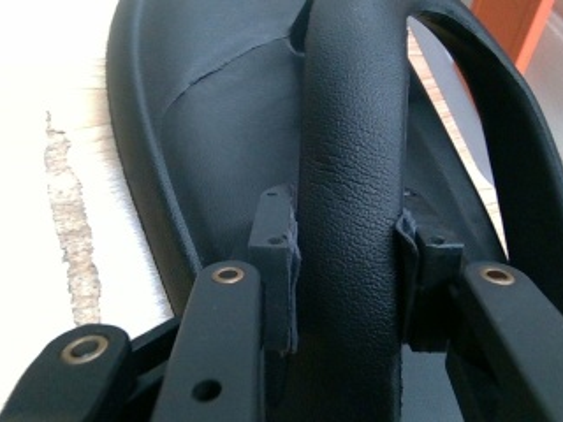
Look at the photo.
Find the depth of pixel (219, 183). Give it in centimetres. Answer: 10.4 cm
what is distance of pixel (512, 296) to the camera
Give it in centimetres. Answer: 6.4 cm
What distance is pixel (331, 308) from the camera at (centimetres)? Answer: 7.9 cm
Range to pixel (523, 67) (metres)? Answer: 0.149 m
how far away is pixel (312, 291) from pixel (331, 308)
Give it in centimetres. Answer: 0.5 cm
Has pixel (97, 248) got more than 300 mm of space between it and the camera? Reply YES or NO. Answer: NO
